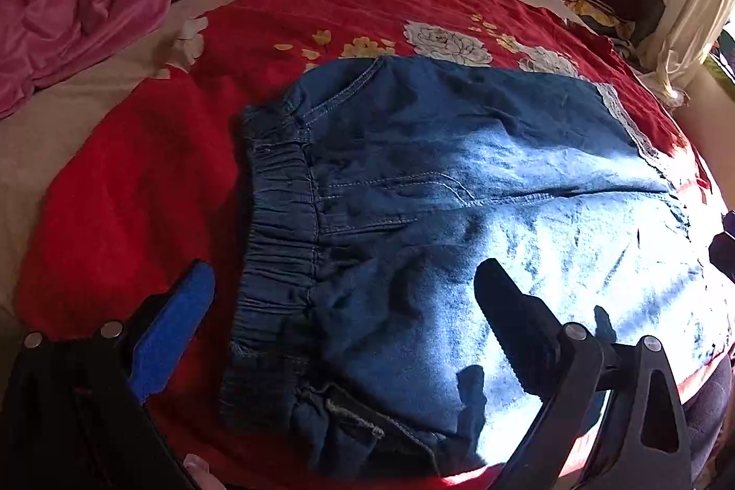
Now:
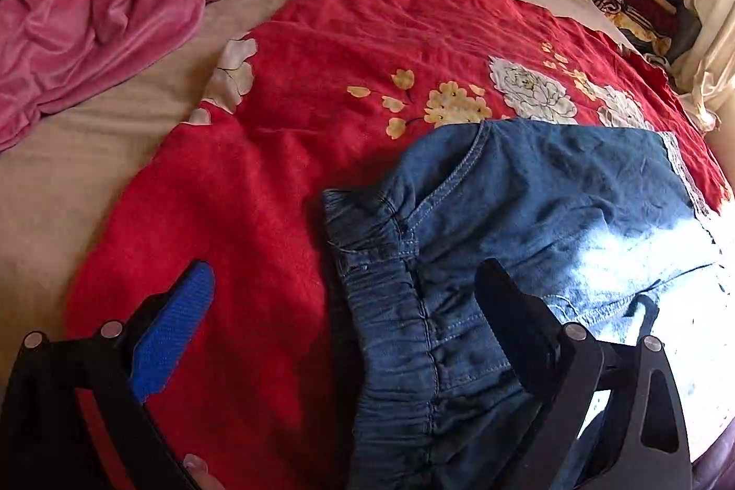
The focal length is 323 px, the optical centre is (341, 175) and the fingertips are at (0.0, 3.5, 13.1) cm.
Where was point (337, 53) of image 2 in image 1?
[271, 22]
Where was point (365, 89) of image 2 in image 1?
[289, 45]
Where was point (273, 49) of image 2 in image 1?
[221, 24]
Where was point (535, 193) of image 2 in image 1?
[424, 102]
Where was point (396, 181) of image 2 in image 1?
[294, 90]
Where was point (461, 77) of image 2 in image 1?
[375, 34]
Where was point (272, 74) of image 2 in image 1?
[219, 41]
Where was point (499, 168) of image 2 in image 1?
[389, 85]
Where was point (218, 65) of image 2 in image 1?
[177, 37]
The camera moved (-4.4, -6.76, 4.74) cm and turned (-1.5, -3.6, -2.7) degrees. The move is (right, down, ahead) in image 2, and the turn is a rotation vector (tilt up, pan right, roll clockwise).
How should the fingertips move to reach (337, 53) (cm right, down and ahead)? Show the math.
In image 1: (271, 22)
Lens distortion: too large to triangulate
Estimated depth ≈ 25.0 cm
Right of the camera ≈ -0.4 cm
Down from the camera ≈ -10.0 cm
Offset = (right, down, depth) - fingertips = (-0.4, -10.0, 25.0) - (0.0, 3.5, 13.1) = (-0.4, -13.5, 11.9) cm
Between the fingers? no
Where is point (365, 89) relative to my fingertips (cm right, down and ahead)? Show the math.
In image 1: (289, 45)
Lens distortion: too large to triangulate
Estimated depth ≈ 23.7 cm
Right of the camera ≈ 1.8 cm
Down from the camera ≈ -6.5 cm
Offset = (right, down, depth) - fingertips = (1.8, -6.5, 23.7) - (0.0, 3.5, 13.1) = (1.8, -10.0, 10.6) cm
Between the fingers? no
